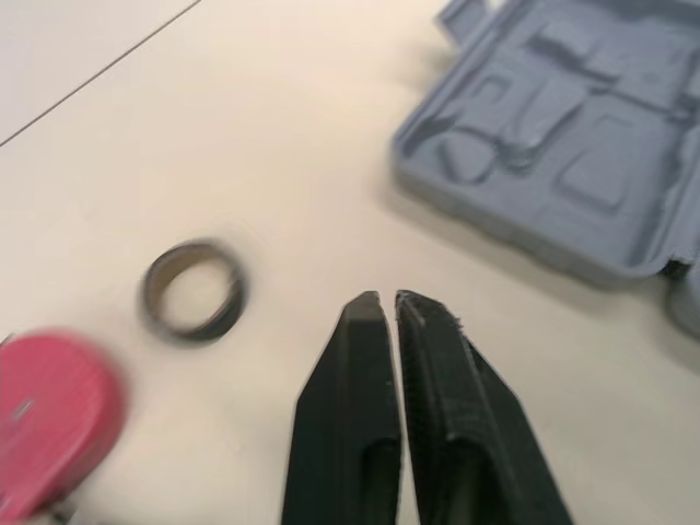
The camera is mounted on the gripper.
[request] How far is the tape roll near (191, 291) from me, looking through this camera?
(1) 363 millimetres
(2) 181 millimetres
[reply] (2)
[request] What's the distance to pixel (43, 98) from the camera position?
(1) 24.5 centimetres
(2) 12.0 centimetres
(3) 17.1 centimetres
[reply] (1)
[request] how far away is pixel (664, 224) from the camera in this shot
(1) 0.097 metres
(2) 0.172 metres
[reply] (2)
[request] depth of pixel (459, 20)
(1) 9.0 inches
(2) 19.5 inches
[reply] (1)
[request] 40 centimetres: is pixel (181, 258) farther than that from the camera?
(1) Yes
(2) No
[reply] (2)
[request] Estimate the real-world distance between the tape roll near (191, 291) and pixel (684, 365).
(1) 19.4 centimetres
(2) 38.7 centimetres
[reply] (1)
